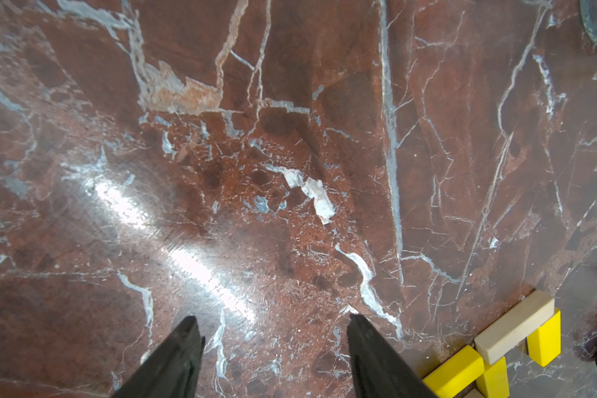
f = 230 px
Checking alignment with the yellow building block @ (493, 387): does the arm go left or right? right
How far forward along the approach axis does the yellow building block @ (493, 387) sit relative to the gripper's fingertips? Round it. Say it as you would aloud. eight centimetres
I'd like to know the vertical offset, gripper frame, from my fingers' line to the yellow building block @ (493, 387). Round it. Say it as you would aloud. twenty-one centimetres down
